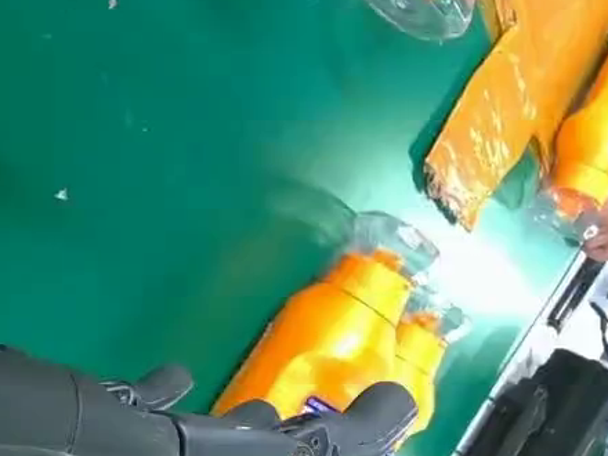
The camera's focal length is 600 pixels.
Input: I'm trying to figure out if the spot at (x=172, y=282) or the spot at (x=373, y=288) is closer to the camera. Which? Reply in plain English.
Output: The spot at (x=172, y=282) is in front.
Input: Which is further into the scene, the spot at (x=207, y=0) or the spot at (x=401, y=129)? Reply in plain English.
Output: The spot at (x=401, y=129), I'd say.
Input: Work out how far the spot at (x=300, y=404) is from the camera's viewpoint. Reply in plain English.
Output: About 33.8 cm from the camera.
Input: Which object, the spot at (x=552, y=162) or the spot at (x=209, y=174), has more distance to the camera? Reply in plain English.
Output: That's the spot at (x=552, y=162).
